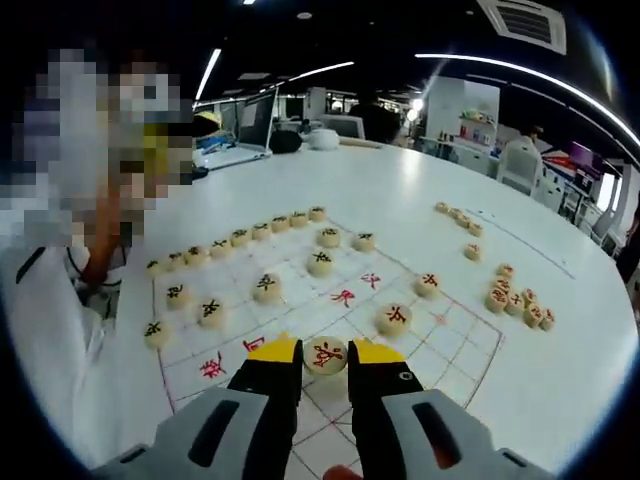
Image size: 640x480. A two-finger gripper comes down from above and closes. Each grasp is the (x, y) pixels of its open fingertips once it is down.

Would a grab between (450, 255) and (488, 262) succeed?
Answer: No

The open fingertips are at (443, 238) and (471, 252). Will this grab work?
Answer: No

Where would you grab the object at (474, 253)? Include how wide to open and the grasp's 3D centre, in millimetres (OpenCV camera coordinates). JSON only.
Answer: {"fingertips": [[457, 246], [485, 261]], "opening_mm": 46, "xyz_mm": [197, 16, 232]}

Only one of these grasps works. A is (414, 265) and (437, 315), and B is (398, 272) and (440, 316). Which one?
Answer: A

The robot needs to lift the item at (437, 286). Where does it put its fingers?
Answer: [[406, 278], [446, 297]]

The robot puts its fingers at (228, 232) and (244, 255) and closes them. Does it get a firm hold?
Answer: Yes

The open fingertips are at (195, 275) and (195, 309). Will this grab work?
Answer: No

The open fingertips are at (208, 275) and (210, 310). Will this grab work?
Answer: No

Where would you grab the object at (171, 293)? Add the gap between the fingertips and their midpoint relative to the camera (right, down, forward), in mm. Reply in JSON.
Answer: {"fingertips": [[161, 311], [199, 286]], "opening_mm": 49, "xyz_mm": [-139, 55, 165]}

